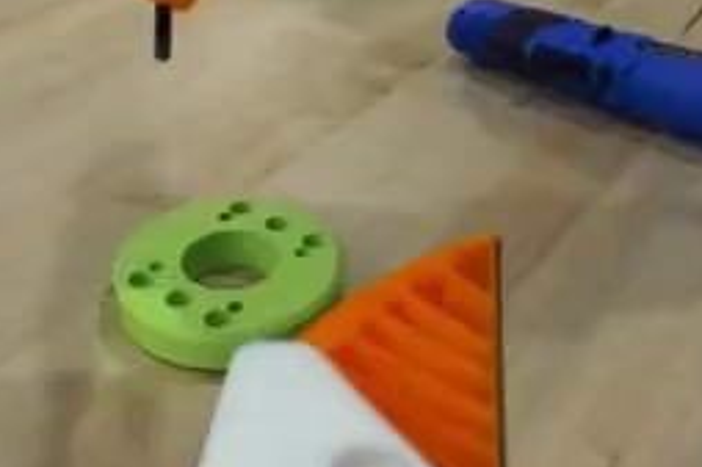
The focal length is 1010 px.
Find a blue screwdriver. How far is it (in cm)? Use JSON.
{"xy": [695, 95], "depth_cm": 51.9}
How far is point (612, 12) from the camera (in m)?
0.67
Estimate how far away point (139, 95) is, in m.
0.53
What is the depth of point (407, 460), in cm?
15.4
